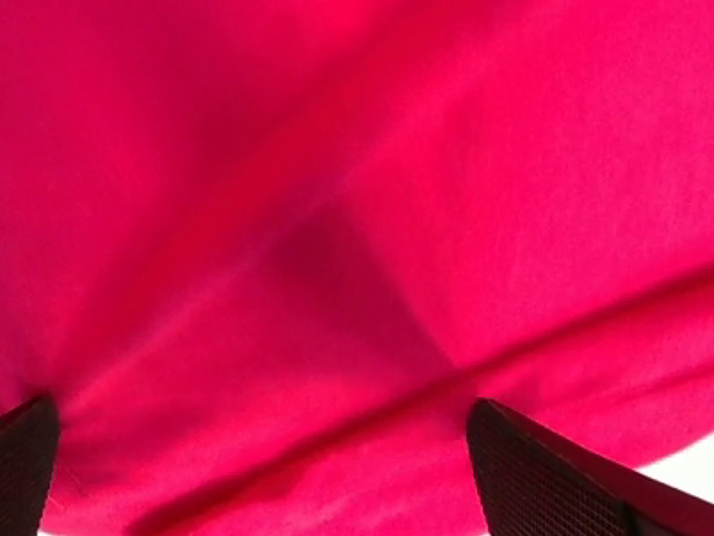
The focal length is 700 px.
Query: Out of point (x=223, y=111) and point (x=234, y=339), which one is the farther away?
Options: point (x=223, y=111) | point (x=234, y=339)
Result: point (x=234, y=339)
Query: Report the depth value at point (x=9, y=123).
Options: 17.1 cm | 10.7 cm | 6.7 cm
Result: 10.7 cm
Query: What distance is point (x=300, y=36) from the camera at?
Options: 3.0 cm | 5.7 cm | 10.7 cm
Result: 10.7 cm
